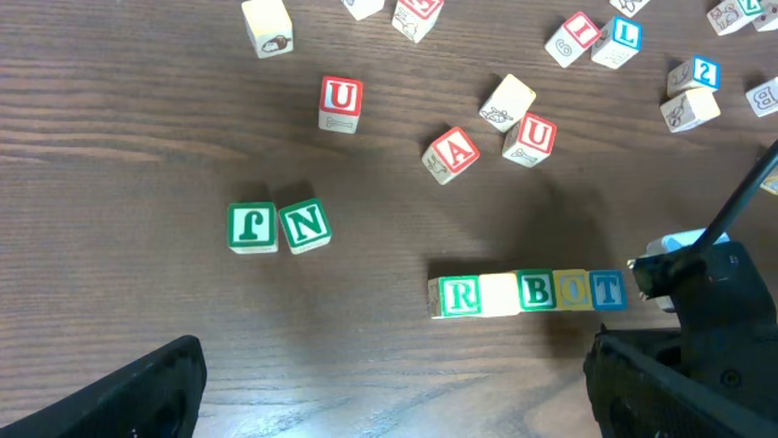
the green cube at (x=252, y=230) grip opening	1.2 inches
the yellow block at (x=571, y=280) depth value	11.6 inches
